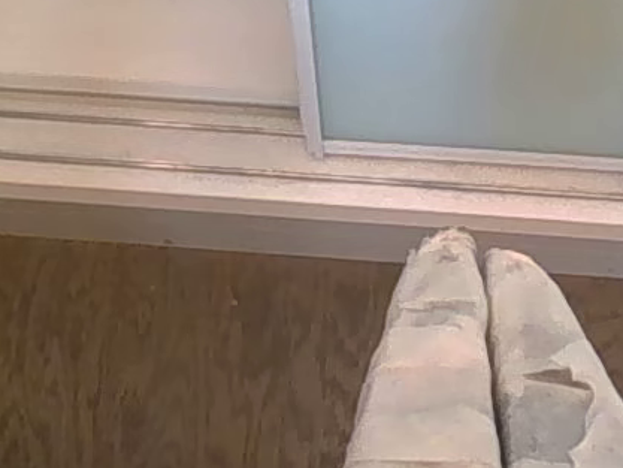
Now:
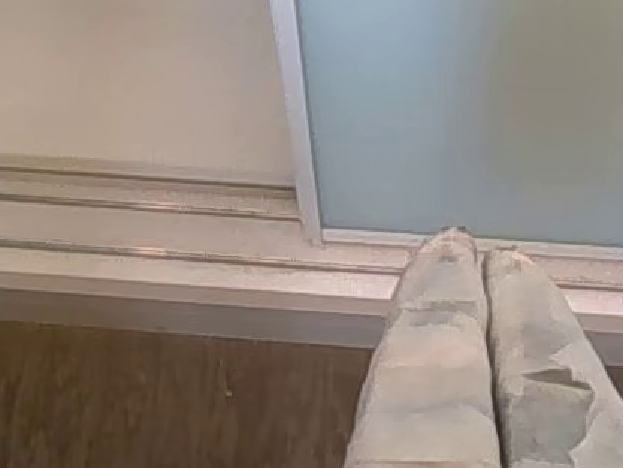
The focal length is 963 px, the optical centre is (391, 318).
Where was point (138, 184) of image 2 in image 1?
[147, 102]
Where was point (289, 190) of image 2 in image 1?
[292, 109]
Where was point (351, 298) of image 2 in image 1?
[351, 207]
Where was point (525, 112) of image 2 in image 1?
[513, 10]
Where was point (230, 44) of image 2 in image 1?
out of view
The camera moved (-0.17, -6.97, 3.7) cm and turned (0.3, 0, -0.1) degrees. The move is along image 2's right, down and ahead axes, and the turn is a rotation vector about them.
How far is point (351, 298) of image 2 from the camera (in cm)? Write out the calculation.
Match in image 1: (351, 207)
Lens distortion: small
Without the rotation = (351, 207) rotated by (-0.3, 0, 0.1) degrees = (351, 212)
Shift in y = 212 − 298 = -86 px
Pixels from centre = 212 − 318 = -106 px
Depth = (focal length × move down − pixels from centre × move ahead) / shift = (963 × (-6.97) − (-106) × 3.7) / (-86) = (-6712.11 − (-392.2)) / (-86) = -6319.91 / (-86) = 73.5 cm
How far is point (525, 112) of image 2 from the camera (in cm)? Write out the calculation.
Match in image 1: (513, 10)
Lens distortion: small
Without the rotation = (513, 10) rotated by (-0.3, 0, 0.1) degrees = (513, 16)
Shift in y = 16 − 112 = -96 px
Pixels from centre = 16 − 318 = -302 px
Depth = (focal length × move down − pixels from centre × move ahead) / shift = (963 × (-6.97) − (-302) × 3.7) / (-96) = (-6712.11 − (-1117.4)) / (-96) = -5594.71 / (-96) = 58.3 cm
